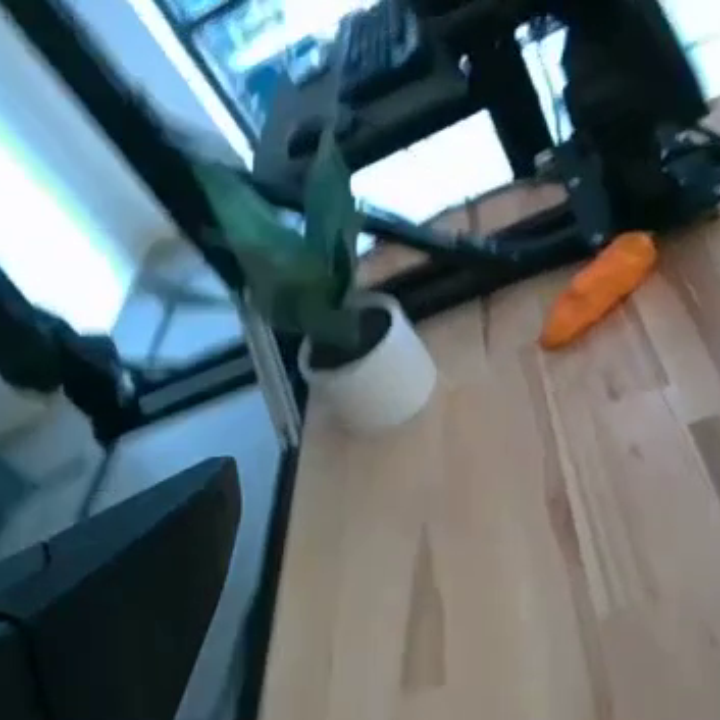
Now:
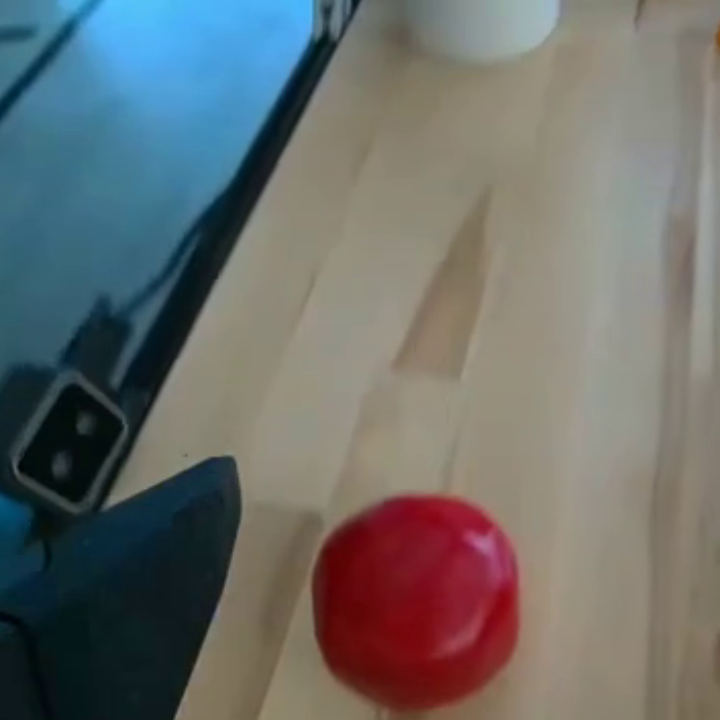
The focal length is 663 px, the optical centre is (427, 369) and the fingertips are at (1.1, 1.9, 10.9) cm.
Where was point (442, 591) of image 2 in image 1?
out of view
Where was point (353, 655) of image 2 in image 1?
out of view
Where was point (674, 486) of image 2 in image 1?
[608, 705]
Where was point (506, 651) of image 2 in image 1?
out of view
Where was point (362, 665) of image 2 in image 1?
out of view
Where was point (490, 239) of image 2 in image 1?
[437, 563]
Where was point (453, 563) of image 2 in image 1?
out of view
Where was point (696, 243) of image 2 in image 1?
[572, 511]
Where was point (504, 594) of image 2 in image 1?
out of view
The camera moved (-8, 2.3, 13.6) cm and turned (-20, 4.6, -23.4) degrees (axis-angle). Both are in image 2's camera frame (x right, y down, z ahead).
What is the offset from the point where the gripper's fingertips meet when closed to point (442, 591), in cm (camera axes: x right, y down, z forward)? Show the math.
Same point in image 1: out of view, so can't triangulate
Estimated depth ≈ 18.7 cm
Right of the camera = (x − centre x) × depth ÷ focal length = (442 − 427) × 18.7 ÷ 663 = 0.4 cm
Down from the camera = (y − centre y) × depth ÷ focal length = (591 − 369) × 18.7 ÷ 663 = 6.3 cm
From the fingertips = (right, down, depth) − fingertips = (0.4, 6.3, 18.7) − (1.1, 1.9, 10.9) = (-0.7, 4.4, 7.8) cm
Is that point where the fingertips would close? no
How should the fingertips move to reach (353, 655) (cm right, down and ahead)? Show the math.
Same point in image 1: out of view, so can't triangulate
Estimated depth ≈ 18.5 cm
Right of the camera = (x − centre x) × depth ÷ focal length = (353 − 427) × 18.5 ÷ 663 = -2.1 cm
Down from the camera = (y − centre y) × depth ÷ focal length = (655 − 369) × 18.5 ÷ 663 = 8.0 cm
From the fingertips = (right, down, depth) − fingertips = (-2.1, 8.0, 18.5) − (1.1, 1.9, 10.9) = (-3.2, 6.1, 7.6) cm
Is that point where the fingertips would close? no
